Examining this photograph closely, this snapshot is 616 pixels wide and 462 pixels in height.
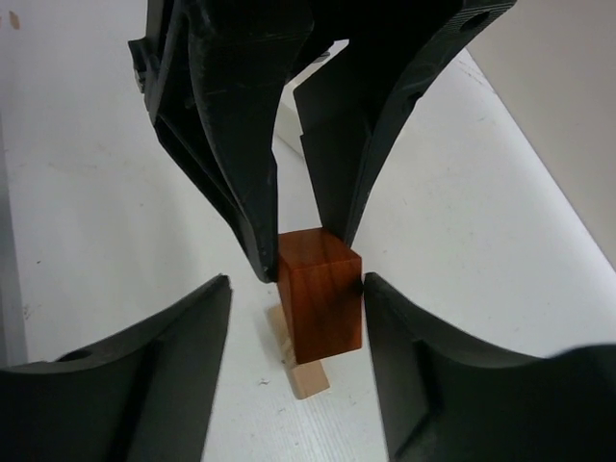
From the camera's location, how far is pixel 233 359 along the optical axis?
358mm

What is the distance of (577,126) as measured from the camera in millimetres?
530

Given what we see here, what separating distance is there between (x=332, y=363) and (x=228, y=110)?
0.33 metres

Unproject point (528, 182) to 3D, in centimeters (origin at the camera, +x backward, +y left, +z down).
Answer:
(-56.5, -32.8, -7.7)

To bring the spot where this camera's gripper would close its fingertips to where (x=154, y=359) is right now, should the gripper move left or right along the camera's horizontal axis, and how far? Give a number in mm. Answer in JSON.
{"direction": "left", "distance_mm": 27}

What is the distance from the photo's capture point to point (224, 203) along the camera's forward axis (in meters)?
0.15

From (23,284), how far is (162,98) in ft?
1.07

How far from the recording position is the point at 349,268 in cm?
15.0

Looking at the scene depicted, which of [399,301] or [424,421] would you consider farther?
[399,301]

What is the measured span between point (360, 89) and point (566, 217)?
0.56m

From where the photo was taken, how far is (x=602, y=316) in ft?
1.61

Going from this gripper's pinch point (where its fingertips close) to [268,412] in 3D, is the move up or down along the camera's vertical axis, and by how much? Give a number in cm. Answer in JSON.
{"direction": "down", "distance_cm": 14.4}

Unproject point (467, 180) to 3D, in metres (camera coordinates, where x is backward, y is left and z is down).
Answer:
(-0.535, -0.222, -0.075)

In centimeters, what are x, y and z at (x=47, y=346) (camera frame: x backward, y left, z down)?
(-32.5, 22.7, 9.8)

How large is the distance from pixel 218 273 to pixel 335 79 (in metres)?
0.29

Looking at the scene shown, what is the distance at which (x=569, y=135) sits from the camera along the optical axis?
0.54 meters

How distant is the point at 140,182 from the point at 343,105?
0.33 m

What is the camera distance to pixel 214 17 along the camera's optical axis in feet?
0.22

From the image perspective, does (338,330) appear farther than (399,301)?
Yes

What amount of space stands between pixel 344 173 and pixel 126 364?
109 mm

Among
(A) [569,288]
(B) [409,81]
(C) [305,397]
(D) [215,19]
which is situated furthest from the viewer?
(A) [569,288]

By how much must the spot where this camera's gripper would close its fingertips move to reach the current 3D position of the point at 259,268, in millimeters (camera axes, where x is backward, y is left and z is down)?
(-12, 16, -5)

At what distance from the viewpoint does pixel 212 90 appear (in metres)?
0.08

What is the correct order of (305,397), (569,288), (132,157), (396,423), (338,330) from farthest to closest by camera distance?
(569,288) → (132,157) → (305,397) → (338,330) → (396,423)

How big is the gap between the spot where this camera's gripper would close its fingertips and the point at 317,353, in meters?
0.03

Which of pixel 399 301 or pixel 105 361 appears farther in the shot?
pixel 399 301

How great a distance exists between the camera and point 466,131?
580 mm
